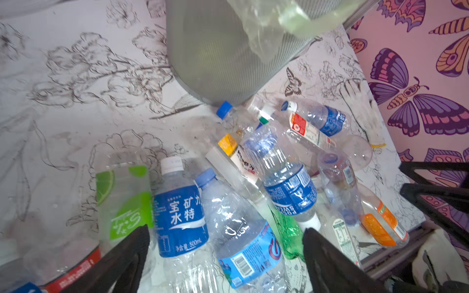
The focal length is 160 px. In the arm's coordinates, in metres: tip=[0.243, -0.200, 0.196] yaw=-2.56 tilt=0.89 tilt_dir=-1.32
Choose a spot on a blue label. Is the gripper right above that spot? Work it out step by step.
Blue label: at (179, 220)
Where the gripper would land: (189, 221)
Offset right in the image: about -0.011 m
Offset up in the image: about 0.001 m
Image right, in the arm's axes = (cos(yaw), sin(yaw)) = (cos(-2.56), sin(-2.56)) = (-0.836, -0.549)
Image up, in the arm's axes = (-sin(yaw), cos(yaw)) = (0.549, -0.836)
Move = offset right * image right + offset up * image up = -0.011 * (-0.836, -0.549) + 0.001 * (0.549, -0.836) = (0.010, 0.005) m
New position = tip + move = (0.243, -0.200) + (0.010, 0.005) = (0.253, -0.195) m
Distance to move = sqrt(0.010^2 + 0.005^2) = 0.011 m
Lined up (within 0.02 m)? 0.011 < 0.02, so yes
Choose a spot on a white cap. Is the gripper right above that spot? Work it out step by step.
White cap: at (171, 163)
Where the gripper would land: (189, 221)
Offset right in the image: about -0.028 m
Offset up in the image: about 0.071 m
Image right, in the arm's axes = (cos(yaw), sin(yaw)) = (cos(-2.56), sin(-2.56)) = (-0.836, -0.549)
Image up, in the arm's axes = (-sin(yaw), cos(yaw)) = (0.549, -0.836)
Move = offset right * image right + offset up * image up = -0.028 * (-0.836, -0.549) + 0.071 * (0.549, -0.836) = (0.062, -0.044) m
New position = tip + move = (0.243, -0.200) + (0.062, -0.044) = (0.305, -0.244) m
Distance to move = sqrt(0.062^2 + (-0.044)^2) = 0.076 m
Lined up (within 0.02 m)? 0.076 >= 0.02, so no
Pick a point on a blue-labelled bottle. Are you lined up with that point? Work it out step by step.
Blue-labelled bottle: at (246, 246)
Where the gripper would land: (189, 221)
Offset right in the image: about 0.085 m
Offset up in the image: about -0.033 m
Image right, in the arm's axes = (cos(yaw), sin(yaw)) = (cos(-2.56), sin(-2.56)) = (-0.836, -0.549)
Image up, in the arm's axes = (-sin(yaw), cos(yaw)) = (0.549, -0.836)
Move = offset right * image right + offset up * image up = 0.085 * (-0.836, -0.549) + (-0.033) * (0.549, -0.836) = (-0.089, -0.019) m
New position = tip + move = (0.243, -0.200) + (-0.089, -0.019) = (0.154, -0.219) m
Distance to move = sqrt((-0.089)^2 + (-0.019)^2) = 0.091 m
Lined up (within 0.02 m)? 0.091 >= 0.02, so no
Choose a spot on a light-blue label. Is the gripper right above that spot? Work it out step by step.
Light-blue label: at (293, 194)
Where the gripper would land: (189, 221)
Offset right in the image: about 0.131 m
Offset up in the image: about 0.030 m
Image right, in the arm's axes = (cos(yaw), sin(yaw)) = (cos(-2.56), sin(-2.56)) = (-0.836, -0.549)
Image up, in the arm's axes = (-sin(yaw), cos(yaw)) = (0.549, -0.836)
Move = offset right * image right + offset up * image up = 0.131 * (-0.836, -0.549) + 0.030 * (0.549, -0.836) = (-0.093, -0.097) m
New position = tip + move = (0.243, -0.200) + (-0.093, -0.097) = (0.150, -0.297) m
Distance to move = sqrt((-0.093)^2 + (-0.097)^2) = 0.134 m
Lined up (within 0.02 m)? 0.134 >= 0.02, so no
